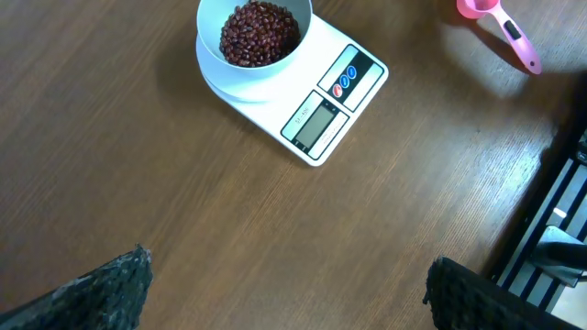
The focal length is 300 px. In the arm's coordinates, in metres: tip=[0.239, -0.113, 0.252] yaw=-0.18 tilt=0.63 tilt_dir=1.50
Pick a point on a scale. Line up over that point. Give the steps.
Scale: pixel (304, 104)
Going straight down, the gripper lands at: (310, 230)
Offset right in the image ≈ -0.005 m
Offset up in the image ≈ 0.147 m
Image right, in the arm's axes = (cos(yaw), sin(yaw)) = (cos(-0.18), sin(-0.18)) = (0.984, -0.179)
Image up, in the arm's axes = (-sin(yaw), cos(yaw)) = (0.179, 0.984)
Move = offset right * image right + offset up * image up = -0.005 * (0.984, -0.179) + 0.147 * (0.179, 0.984) = (0.021, 0.146) m
New position = tip + move = (0.239, -0.113) + (0.021, 0.146) = (0.260, 0.033) m
Length of the move = sqrt(0.021^2 + 0.146^2) = 0.148 m
Lined up before the move (within 0.02 m)? 0.148 >= 0.02, so no
